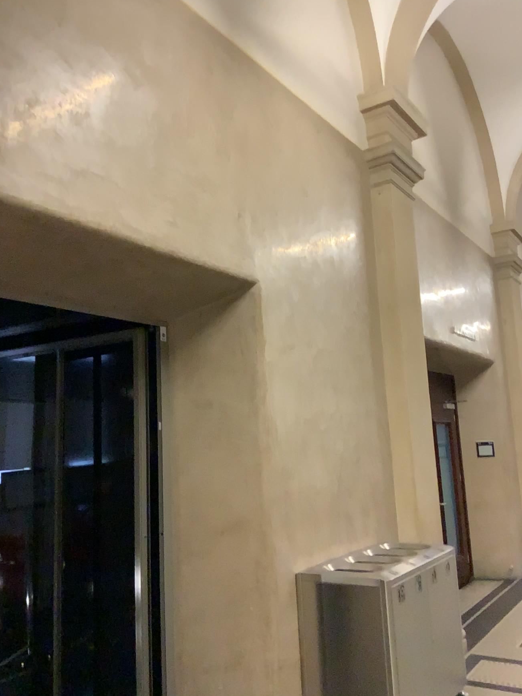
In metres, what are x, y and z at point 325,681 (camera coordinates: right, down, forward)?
(0.38, 1.94, 3.75)

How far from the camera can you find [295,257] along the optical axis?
429 cm

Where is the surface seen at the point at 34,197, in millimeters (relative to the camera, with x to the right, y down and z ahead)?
(-909, -603, 2551)

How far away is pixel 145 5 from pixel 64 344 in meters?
2.13

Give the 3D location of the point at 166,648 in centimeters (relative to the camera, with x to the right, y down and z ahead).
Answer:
(-54, 173, 370)

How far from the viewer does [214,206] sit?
3581 mm

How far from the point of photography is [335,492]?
4.31 metres

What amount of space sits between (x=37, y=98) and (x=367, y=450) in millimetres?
3326

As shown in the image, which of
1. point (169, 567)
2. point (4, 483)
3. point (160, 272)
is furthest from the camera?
point (4, 483)

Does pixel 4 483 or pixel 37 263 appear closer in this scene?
pixel 37 263

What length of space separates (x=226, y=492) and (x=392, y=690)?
1370mm

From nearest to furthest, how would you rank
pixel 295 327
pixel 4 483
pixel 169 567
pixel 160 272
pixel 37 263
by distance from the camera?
1. pixel 37 263
2. pixel 160 272
3. pixel 169 567
4. pixel 295 327
5. pixel 4 483

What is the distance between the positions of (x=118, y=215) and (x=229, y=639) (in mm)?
2391

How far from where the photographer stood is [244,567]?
11.9 feet

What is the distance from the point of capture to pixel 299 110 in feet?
15.2

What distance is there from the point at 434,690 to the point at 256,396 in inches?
90.5

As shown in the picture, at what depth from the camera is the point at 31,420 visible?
468 centimetres

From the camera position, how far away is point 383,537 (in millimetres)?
4890

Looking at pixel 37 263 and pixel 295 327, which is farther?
pixel 295 327

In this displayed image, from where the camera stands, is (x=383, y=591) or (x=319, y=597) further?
(x=319, y=597)

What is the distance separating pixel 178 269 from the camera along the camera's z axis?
3352mm

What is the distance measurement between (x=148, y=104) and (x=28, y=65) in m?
0.74

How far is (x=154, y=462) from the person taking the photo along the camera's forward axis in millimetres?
3855
